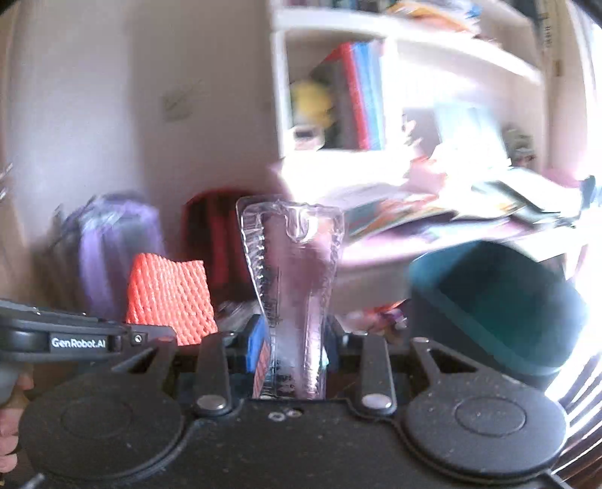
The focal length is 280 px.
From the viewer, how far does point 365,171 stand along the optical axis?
2.173 ft

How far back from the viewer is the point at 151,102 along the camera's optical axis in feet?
2.22

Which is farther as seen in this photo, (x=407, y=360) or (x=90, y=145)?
(x=90, y=145)

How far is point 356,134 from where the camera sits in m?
0.63

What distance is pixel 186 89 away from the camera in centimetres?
68.7

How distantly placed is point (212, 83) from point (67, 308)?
0.97m

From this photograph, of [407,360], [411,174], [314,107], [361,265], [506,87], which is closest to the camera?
[407,360]

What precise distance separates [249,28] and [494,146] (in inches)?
35.80

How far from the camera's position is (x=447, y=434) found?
42mm

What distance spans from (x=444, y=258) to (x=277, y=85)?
522mm

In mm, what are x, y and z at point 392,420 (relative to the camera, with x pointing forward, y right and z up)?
(52, 21, -37)

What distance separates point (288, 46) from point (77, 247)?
31.53 inches

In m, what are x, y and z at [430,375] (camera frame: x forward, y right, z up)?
(0.064, 0.036, -0.032)

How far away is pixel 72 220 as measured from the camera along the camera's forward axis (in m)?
0.56

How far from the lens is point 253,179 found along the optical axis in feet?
2.71

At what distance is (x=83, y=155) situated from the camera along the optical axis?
0.68 metres

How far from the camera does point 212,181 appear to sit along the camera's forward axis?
0.81 meters

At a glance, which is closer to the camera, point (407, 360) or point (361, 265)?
point (407, 360)

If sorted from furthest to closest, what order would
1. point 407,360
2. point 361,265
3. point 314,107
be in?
point 314,107 → point 361,265 → point 407,360

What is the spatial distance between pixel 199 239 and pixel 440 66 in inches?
40.06

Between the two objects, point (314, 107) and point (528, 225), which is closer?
point (528, 225)

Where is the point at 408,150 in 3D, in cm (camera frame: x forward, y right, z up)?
(75.1, 33.3, 31.8)

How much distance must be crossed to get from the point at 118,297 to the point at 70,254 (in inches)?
8.03
